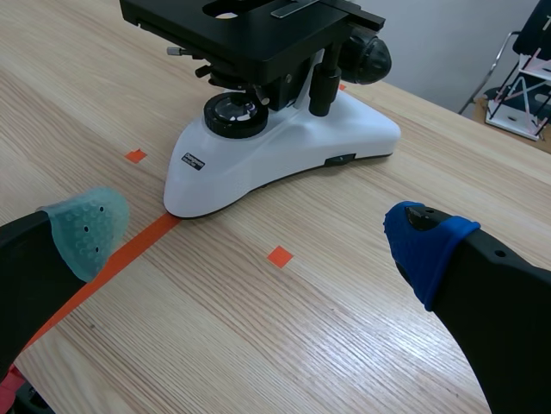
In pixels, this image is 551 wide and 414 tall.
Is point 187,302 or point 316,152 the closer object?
point 187,302

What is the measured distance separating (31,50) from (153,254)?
17.51 inches

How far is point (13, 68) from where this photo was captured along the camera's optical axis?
0.49 metres

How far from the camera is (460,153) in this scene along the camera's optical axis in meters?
0.47

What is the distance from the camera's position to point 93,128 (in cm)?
42.7

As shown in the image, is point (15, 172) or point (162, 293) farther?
point (15, 172)

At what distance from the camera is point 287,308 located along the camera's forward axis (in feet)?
1.00

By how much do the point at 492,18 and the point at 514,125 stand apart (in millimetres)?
428

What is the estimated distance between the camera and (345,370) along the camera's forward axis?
0.28 meters

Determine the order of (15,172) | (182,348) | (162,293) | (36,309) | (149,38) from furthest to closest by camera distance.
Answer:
(149,38)
(15,172)
(162,293)
(182,348)
(36,309)

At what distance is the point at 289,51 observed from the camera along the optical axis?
0.23m

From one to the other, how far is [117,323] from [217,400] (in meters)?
0.11

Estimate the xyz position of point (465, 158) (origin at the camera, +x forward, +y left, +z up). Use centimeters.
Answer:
(46.7, -25.7, 6.5)

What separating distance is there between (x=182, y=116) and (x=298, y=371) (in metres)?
0.35

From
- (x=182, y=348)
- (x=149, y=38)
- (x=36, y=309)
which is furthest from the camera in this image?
(x=149, y=38)

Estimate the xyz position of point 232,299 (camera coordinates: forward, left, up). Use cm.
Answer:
(30.5, 4.4, -8.5)

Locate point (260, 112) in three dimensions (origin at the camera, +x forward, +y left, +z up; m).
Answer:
(0.339, 0.021, 0.093)

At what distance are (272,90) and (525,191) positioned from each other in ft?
1.18

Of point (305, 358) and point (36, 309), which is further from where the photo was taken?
point (305, 358)

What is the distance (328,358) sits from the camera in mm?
281

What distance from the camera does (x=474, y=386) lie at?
279 millimetres

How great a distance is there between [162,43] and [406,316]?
0.57m

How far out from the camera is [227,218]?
0.36 meters
